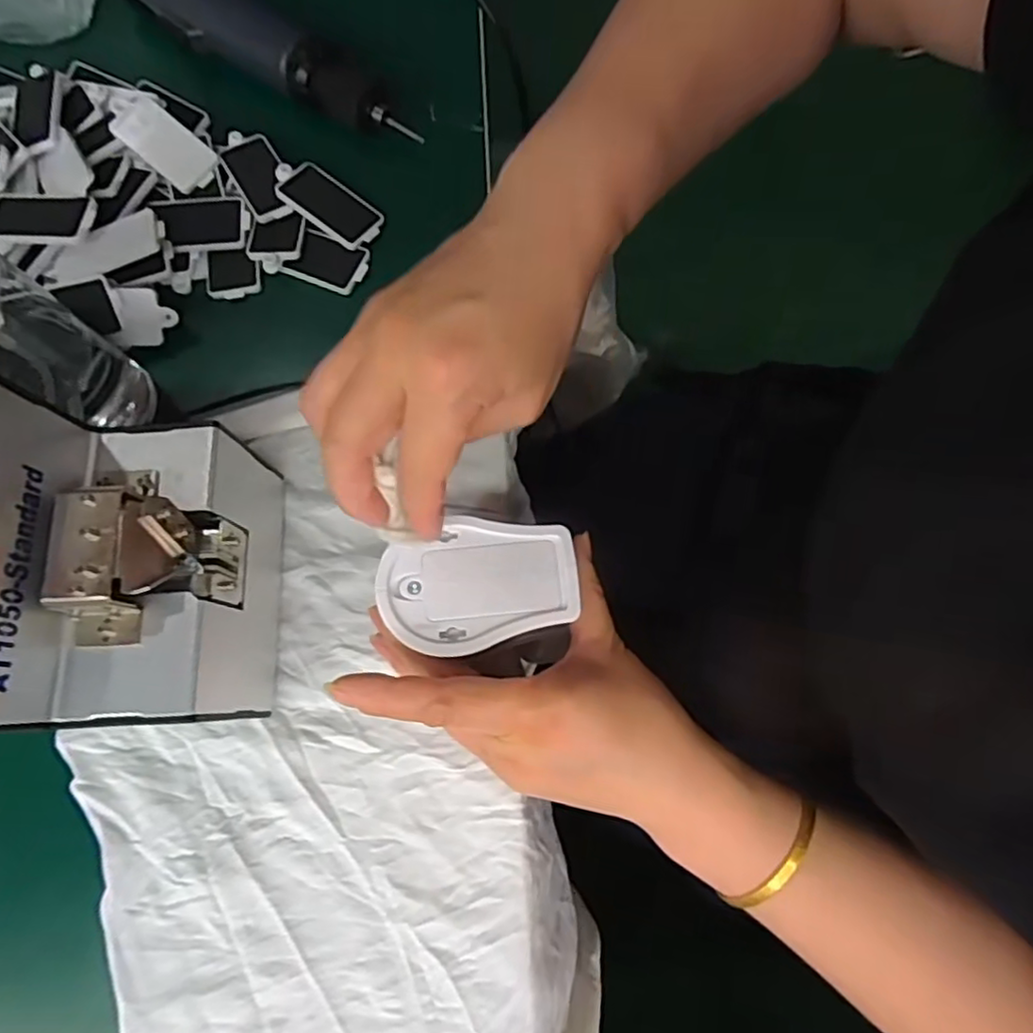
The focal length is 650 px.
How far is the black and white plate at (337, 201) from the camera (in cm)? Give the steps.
Edge pixels: (288, 175), (375, 238)
Real span ≈ 6.5 cm
Span in pixels = √((375 - 288)² + (238 - 175)²) = 107 px
Distance from the camera = focal length × real span / span in pixels = 650 × 6.5 / 107 = 39.5 cm
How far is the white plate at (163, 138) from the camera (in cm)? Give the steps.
Edge pixels: (120, 101), (211, 177)
Real span ≈ 7.3 cm
Span in pixels = √((211 - 120)² + (177 - 101)²) = 119 px
Distance from the camera = focal length × real span / span in pixels = 650 × 7.3 / 119 = 39.9 cm
